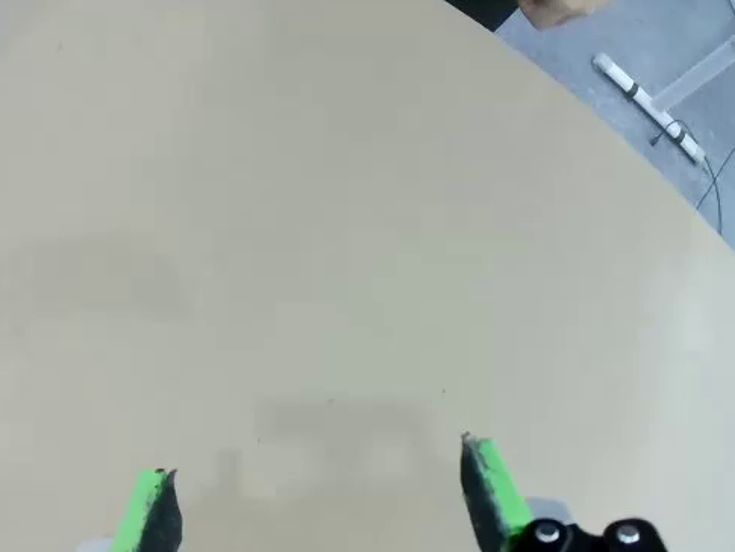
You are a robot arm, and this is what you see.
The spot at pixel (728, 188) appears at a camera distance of 139.5 centimeters.
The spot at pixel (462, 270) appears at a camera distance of 29.9 centimeters.
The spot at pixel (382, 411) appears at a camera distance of 27.3 centimeters.
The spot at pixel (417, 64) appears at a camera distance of 32.1 centimeters.
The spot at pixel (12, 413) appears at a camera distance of 22.6 centimeters.
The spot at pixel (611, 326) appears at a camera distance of 31.7 centimeters.
